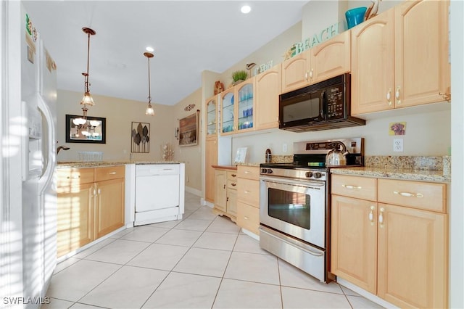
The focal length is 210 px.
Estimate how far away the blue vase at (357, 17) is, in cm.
186.8
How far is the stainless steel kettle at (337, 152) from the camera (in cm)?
192.4
